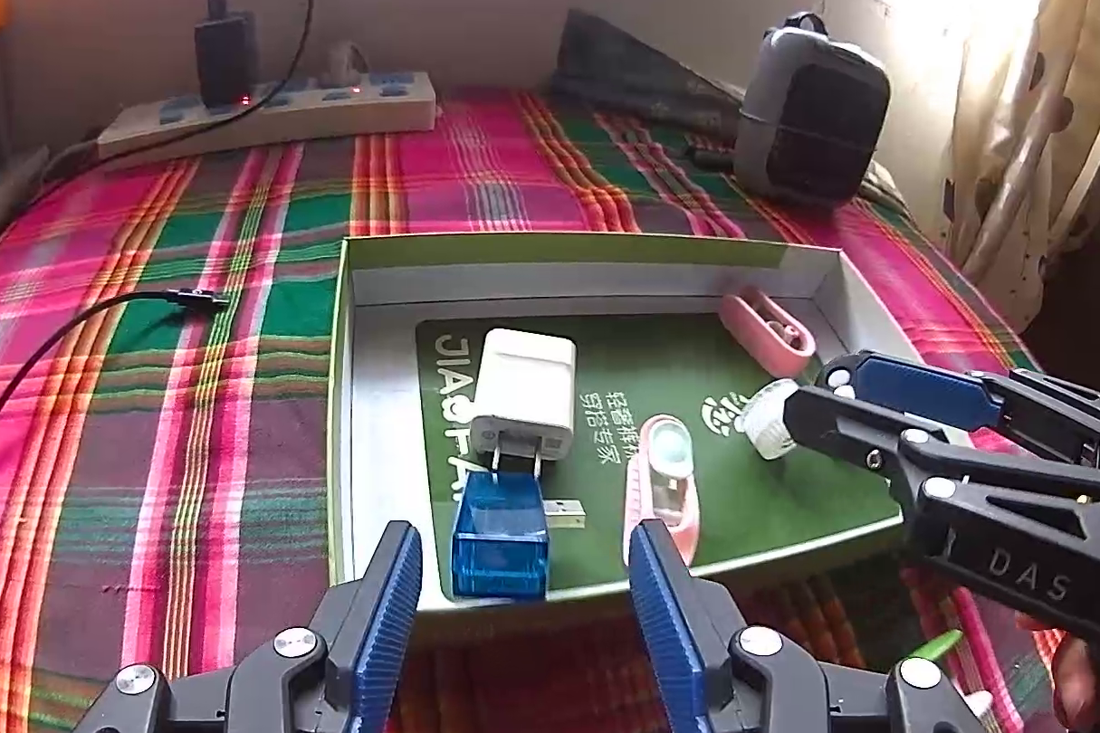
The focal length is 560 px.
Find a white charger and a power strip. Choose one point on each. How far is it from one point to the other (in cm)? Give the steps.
White charger: pixel (524, 376), depth ≈ 18.7 cm
Power strip: pixel (388, 101), depth ≈ 34.5 cm
Offset across the image ≈ 21.9 cm
Depth offset = 34.5 − 18.7 = 15.8 cm
Distance = √(offset across the image² + depth offset²) = √(21.9² + 15.8²) = 27.0 cm
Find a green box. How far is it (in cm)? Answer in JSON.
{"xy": [419, 302], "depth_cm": 23.0}
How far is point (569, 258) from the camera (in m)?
0.230
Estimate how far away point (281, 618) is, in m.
0.142
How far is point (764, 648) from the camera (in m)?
0.074
